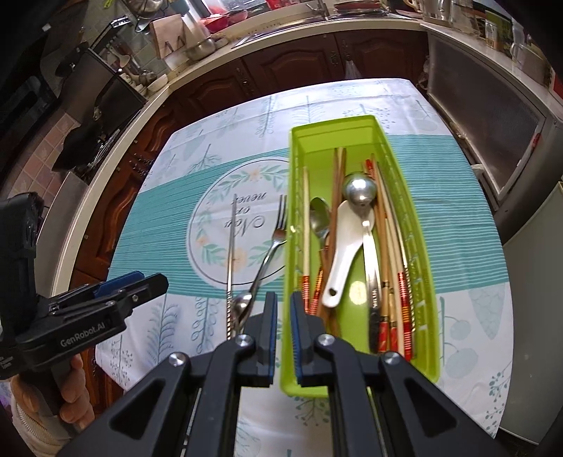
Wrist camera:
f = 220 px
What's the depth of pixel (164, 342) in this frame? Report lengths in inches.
9.4 inches

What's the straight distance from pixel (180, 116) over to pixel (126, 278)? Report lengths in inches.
35.3 inches

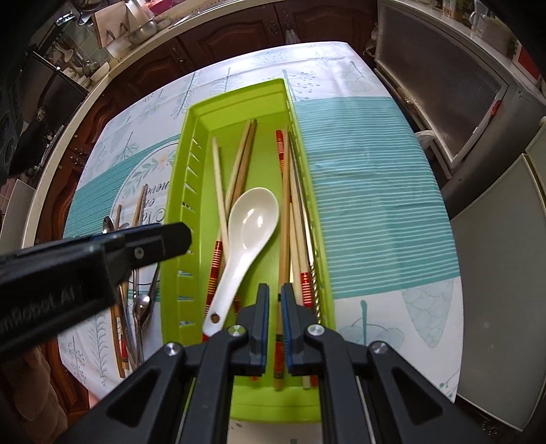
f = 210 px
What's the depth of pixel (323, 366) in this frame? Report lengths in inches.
2.5 inches

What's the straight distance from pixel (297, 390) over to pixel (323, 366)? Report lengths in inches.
3.9 inches

